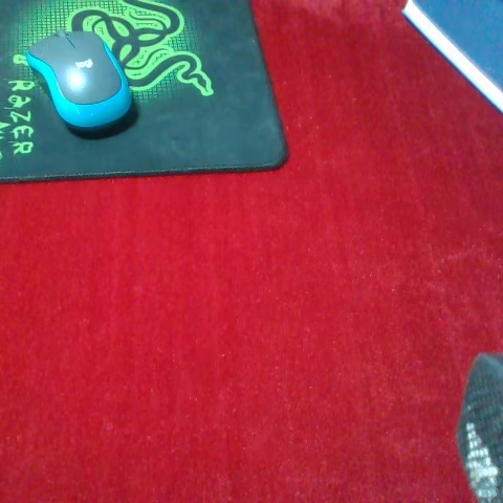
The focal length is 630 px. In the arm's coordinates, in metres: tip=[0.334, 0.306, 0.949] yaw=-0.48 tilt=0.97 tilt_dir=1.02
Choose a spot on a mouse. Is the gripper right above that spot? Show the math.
Mouse: at (91, 96)
Spot straight below the gripper: below the image
Offset right in the image ~ -0.036 m
Offset up in the image ~ 0.279 m
Image right, in the arm's axes = (cos(yaw), sin(yaw)) = (cos(-0.48), sin(-0.48)) = (0.887, -0.462)
Image up, in the arm's axes = (-sin(yaw), cos(yaw)) = (0.462, 0.887)
Move = offset right * image right + offset up * image up = -0.036 * (0.887, -0.462) + 0.279 * (0.462, 0.887) = (0.097, 0.264) m
New position = tip + move = (0.334, 0.306) + (0.097, 0.264) = (0.431, 0.570) m
Length of the move = sqrt(0.097**2 + 0.264**2) = 0.281 m
Lined up (within 0.02 m)? 0.281 >= 0.02, so no
